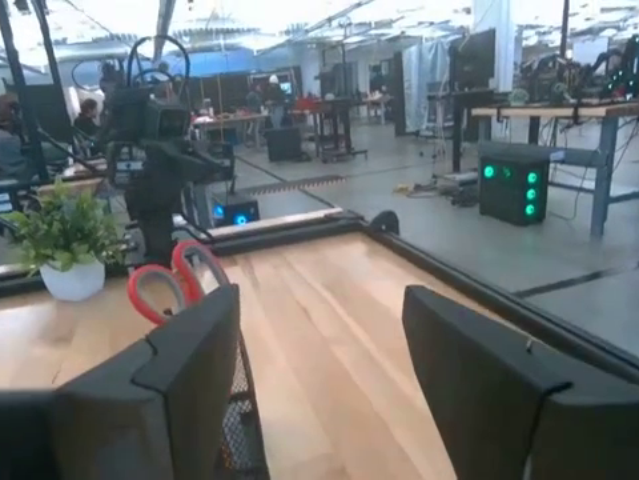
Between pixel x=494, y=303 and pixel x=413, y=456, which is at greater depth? Pixel x=494, y=303
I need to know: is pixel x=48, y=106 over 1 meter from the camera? Yes
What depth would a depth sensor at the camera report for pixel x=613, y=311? 1.99 meters
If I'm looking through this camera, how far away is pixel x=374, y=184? 4.55 meters
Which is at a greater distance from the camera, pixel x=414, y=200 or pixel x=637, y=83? Pixel x=414, y=200
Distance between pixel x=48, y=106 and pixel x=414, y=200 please 3.05 meters
